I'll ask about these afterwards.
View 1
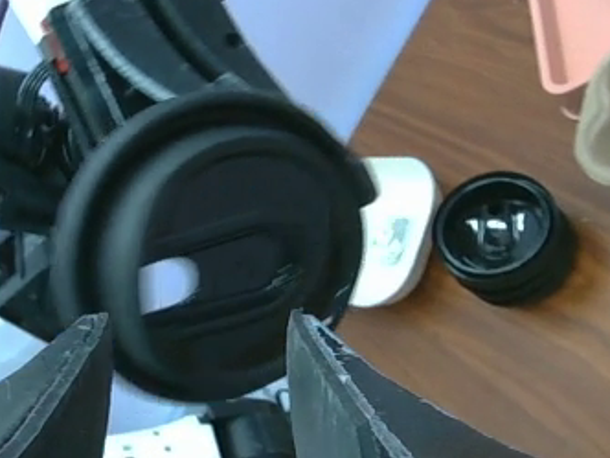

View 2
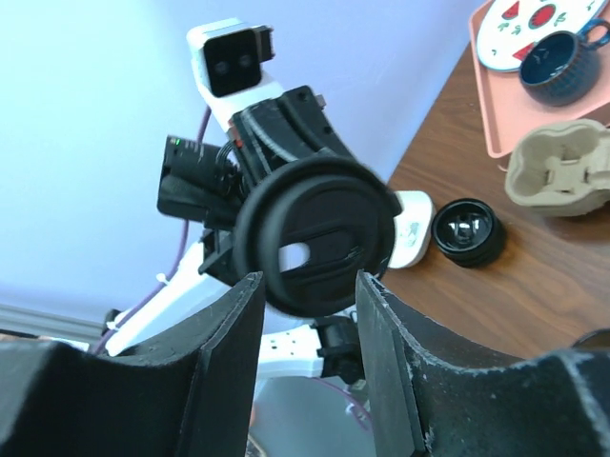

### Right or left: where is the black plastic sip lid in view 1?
right

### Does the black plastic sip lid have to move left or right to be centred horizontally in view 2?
left

